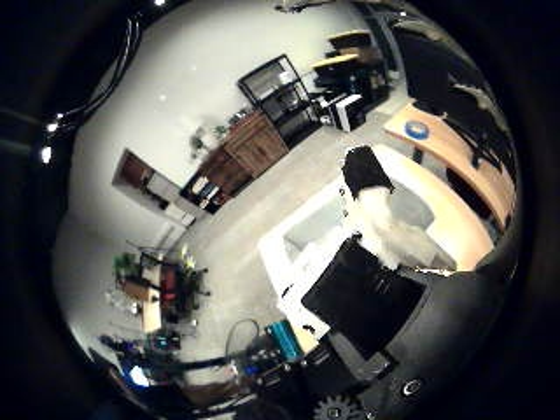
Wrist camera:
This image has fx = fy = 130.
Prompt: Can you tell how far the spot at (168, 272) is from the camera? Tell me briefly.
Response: 1.44 meters or so.

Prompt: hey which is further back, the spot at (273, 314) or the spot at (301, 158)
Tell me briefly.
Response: The more distant is the spot at (301, 158).

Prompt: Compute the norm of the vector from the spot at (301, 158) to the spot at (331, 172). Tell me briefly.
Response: roughly 0.62 meters

